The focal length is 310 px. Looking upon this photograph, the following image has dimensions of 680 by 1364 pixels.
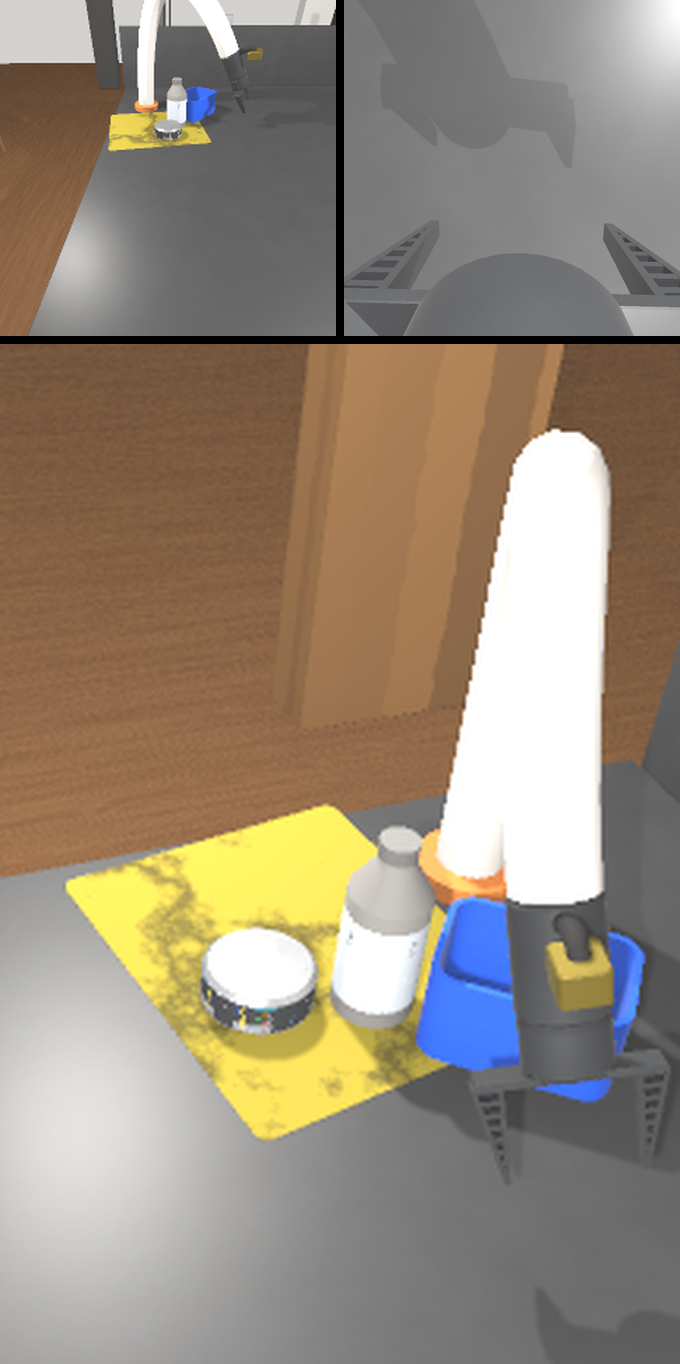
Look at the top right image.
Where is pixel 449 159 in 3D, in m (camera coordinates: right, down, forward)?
(-0.048, -0.007, 0.235)

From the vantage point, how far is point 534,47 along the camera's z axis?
0.235m

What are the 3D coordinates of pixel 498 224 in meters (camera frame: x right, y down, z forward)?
(-0.009, 0.040, 0.217)

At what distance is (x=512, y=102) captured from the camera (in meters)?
0.231

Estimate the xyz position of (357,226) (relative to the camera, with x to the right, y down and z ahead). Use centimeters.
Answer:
(-12.3, 4.7, 24.4)

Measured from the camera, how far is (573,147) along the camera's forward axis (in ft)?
0.702

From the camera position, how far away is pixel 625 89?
212 millimetres

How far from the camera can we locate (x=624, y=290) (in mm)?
190

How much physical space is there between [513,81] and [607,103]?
0.072m

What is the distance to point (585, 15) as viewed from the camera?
0.753 feet

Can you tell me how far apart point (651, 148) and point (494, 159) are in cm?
10.9

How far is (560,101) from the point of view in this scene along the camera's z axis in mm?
222

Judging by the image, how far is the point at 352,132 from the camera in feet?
0.859

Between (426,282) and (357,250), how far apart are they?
6.4 centimetres

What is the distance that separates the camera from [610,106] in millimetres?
213
